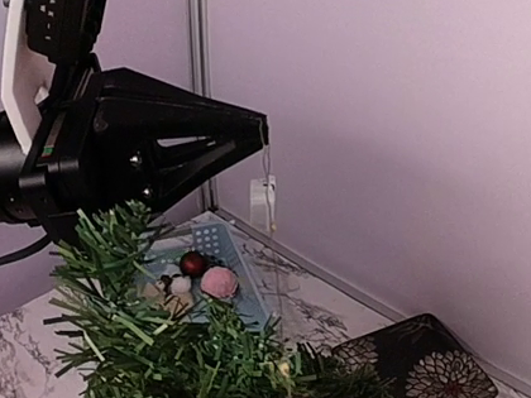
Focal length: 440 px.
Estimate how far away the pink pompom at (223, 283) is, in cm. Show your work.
Physical size ≈ 6.0 cm
Edge pixels: (201, 283), (237, 283)
Size in pixels = 237 − 201 = 36 px
Distance = focal length × physical size ÷ size in pixels = 440 × 6.0 ÷ 36 = 73.3 cm
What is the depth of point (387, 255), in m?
0.70
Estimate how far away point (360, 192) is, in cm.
69.0
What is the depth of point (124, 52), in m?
0.73
